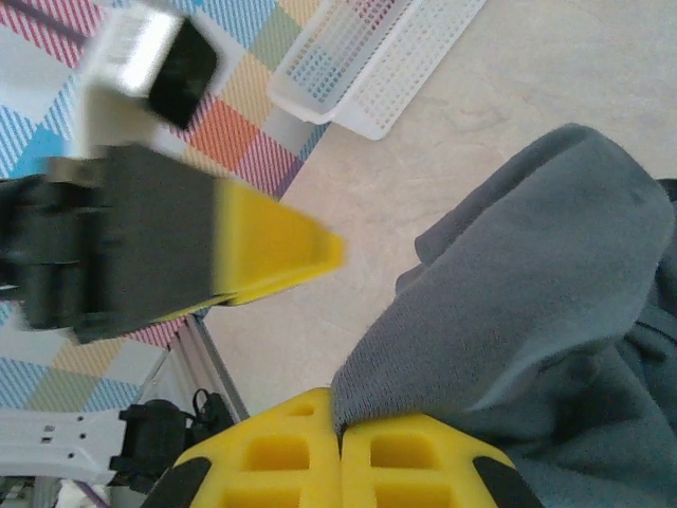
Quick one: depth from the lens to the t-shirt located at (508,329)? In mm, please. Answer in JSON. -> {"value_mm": 94}
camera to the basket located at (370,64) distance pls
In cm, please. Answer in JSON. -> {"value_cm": 47.4}
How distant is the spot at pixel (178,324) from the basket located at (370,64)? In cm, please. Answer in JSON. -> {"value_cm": 56.0}
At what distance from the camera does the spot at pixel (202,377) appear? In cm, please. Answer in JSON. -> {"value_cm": 64.6}
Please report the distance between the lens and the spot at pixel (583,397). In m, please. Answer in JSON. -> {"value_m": 0.142}
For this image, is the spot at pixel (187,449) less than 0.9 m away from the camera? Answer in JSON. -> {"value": true}
